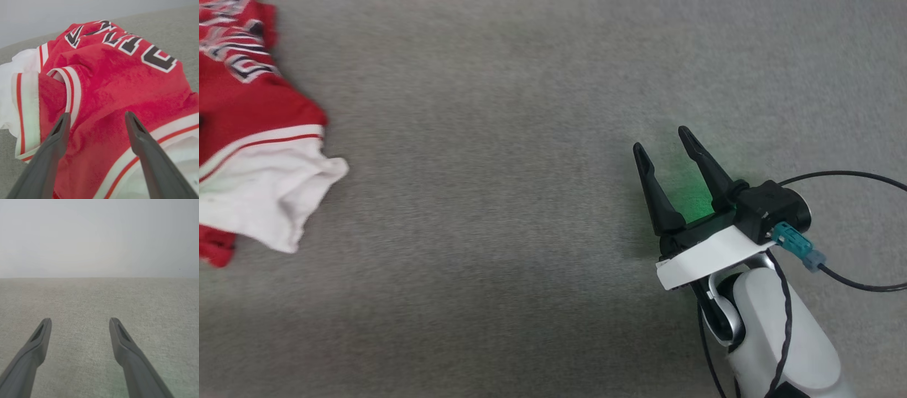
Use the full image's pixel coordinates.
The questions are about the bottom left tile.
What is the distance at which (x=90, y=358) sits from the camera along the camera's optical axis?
6.06 inches

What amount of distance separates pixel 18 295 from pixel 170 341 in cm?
27.6

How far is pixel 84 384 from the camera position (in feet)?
0.440

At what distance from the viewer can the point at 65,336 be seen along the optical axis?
0.587 ft

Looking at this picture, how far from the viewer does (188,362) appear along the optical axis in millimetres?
149

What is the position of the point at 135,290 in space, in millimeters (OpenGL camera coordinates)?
(63, 13, -262)

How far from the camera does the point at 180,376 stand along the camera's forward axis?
13.9 cm

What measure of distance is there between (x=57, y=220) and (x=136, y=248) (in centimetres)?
25.3

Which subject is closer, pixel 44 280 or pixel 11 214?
pixel 44 280

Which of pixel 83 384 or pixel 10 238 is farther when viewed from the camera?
pixel 10 238

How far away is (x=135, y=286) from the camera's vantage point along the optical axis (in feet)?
0.917

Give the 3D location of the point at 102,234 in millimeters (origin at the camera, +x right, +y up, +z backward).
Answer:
(7, 190, -426)

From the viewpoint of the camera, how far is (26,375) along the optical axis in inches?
2.47

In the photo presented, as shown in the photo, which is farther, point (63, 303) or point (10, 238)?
point (10, 238)

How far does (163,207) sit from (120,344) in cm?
42.0

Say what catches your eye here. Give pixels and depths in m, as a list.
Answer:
- pale wall [77, 234]: 0.431 m

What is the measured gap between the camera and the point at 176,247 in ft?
1.402

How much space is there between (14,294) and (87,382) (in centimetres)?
24.5
